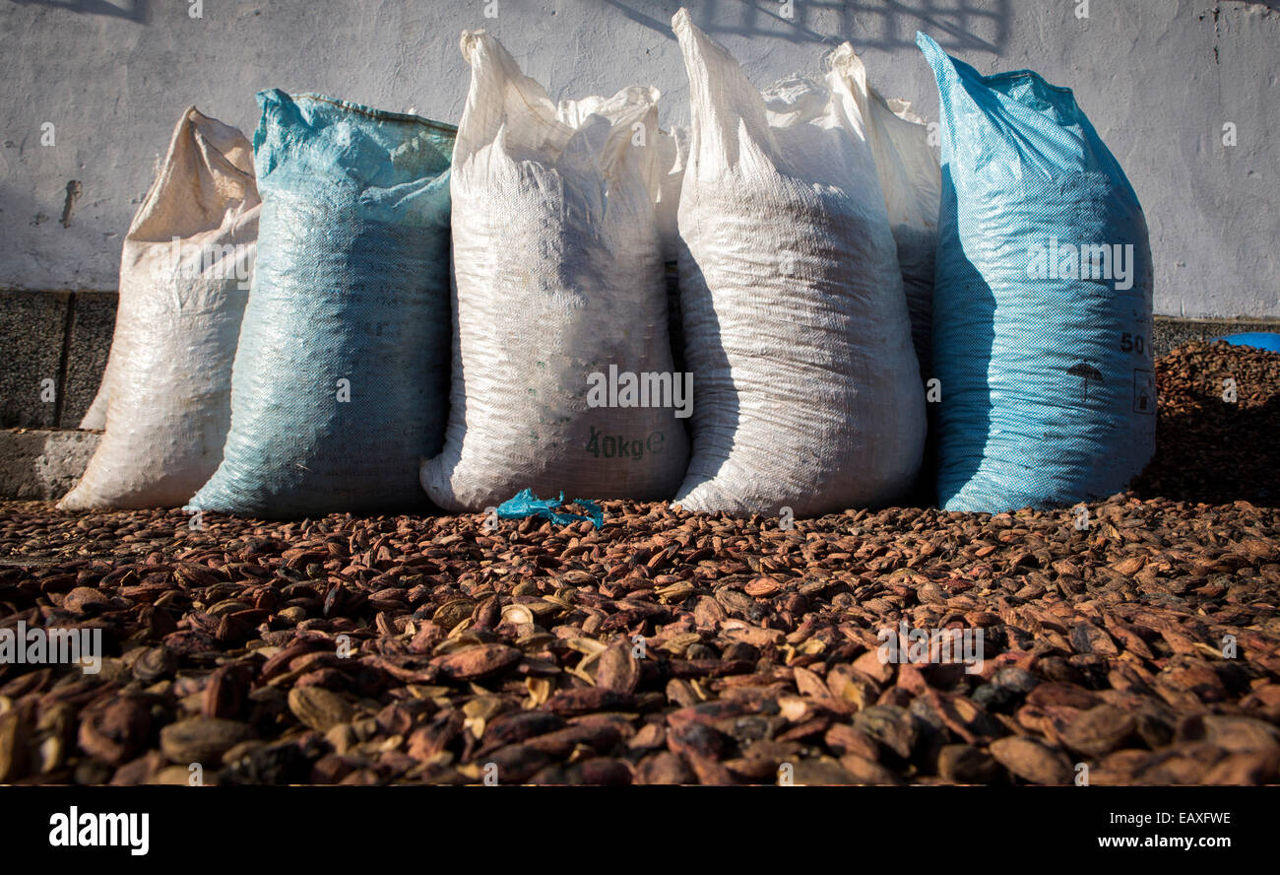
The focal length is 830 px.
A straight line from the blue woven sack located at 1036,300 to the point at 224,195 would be 1.66 metres long.
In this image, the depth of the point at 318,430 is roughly 1.45 metres.
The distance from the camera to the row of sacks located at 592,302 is 1.43 metres.
